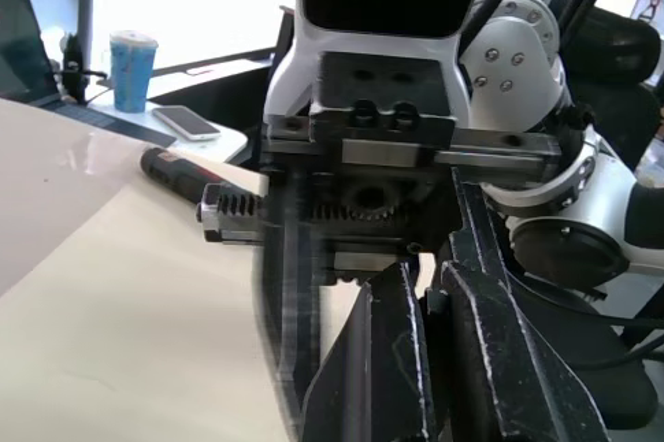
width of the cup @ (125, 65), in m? The cup @ (125, 65): about 0.072 meters.
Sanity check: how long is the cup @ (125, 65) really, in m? About 0.149 meters, I think.
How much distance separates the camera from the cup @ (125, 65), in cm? About 98.4 centimeters from the camera.
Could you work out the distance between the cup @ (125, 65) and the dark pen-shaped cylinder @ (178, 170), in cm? Looks like 55.4 centimeters.
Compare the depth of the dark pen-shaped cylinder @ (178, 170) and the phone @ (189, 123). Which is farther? The phone, it's more distant.
